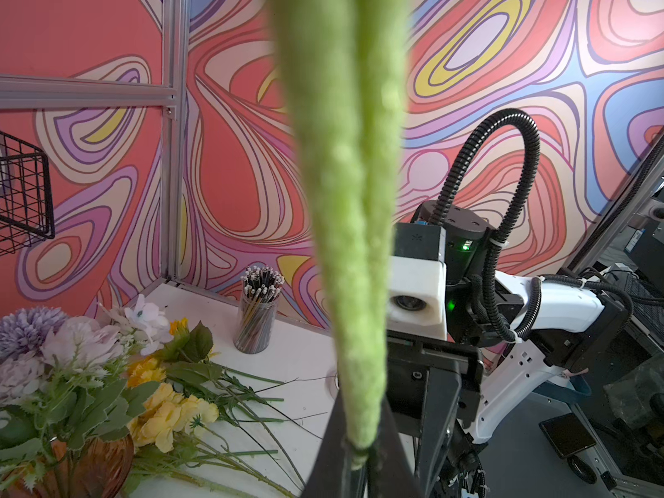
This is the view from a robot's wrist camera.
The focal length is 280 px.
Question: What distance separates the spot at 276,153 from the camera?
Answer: ~659 millimetres

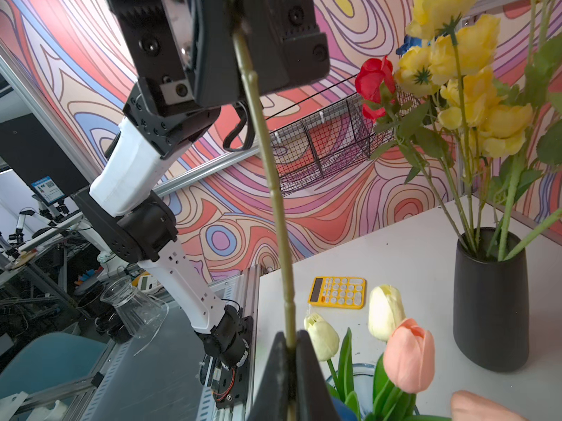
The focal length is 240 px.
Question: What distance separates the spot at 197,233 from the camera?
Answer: ~796 millimetres

